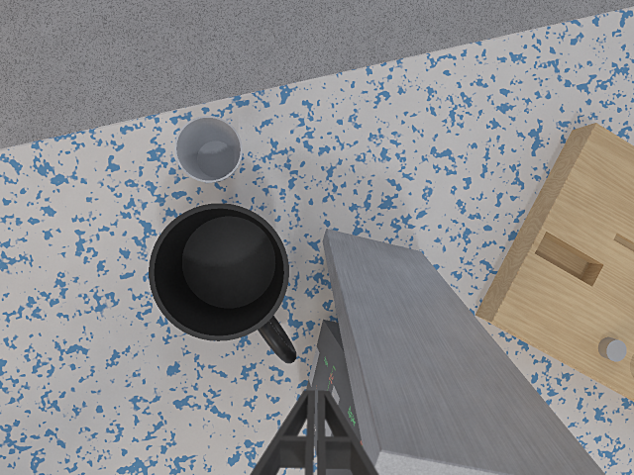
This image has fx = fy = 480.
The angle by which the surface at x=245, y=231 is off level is 0°.
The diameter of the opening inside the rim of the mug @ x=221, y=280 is 8.0 centimeters.
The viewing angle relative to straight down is 7°.
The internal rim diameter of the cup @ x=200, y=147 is 4.3 centimeters.
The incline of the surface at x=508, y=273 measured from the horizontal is 90°.
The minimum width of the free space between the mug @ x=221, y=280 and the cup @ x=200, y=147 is 1.7 centimeters.
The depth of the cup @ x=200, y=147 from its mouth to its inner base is 5.0 centimeters.
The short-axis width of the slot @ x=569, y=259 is 2.0 centimeters.
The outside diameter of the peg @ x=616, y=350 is 1.8 centimeters.
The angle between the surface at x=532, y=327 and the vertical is 90°.
